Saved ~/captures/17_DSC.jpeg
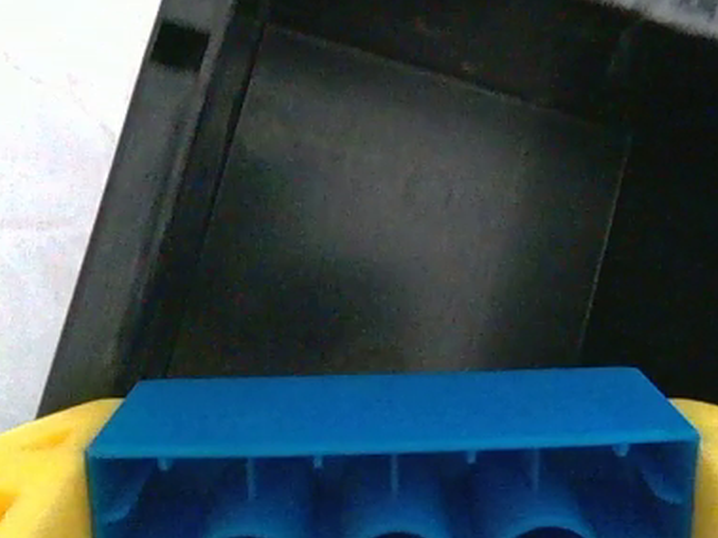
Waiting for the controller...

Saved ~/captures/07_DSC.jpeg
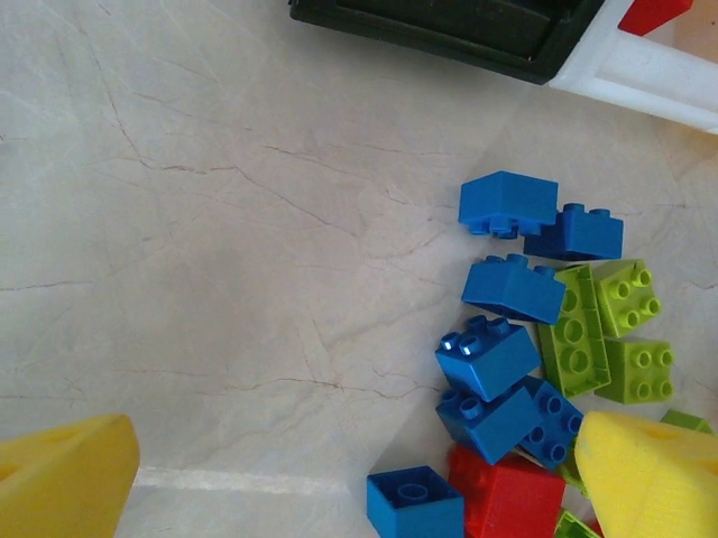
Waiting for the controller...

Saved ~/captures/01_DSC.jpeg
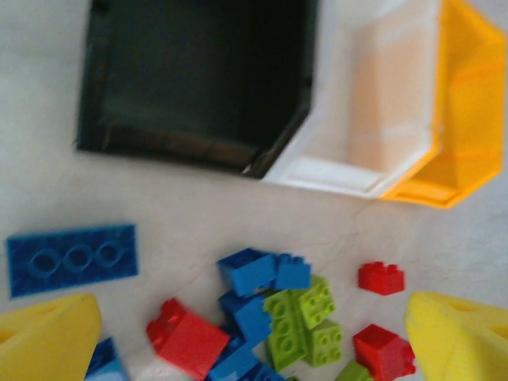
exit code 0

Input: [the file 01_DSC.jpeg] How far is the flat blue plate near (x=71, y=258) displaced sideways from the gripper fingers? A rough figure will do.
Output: 10 cm left
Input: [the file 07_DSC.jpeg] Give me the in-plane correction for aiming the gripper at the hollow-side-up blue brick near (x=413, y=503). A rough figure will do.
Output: 2 cm right / 9 cm down
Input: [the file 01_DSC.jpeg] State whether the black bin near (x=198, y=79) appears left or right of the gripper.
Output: left
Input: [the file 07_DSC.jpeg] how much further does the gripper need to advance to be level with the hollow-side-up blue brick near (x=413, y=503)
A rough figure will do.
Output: 5 cm
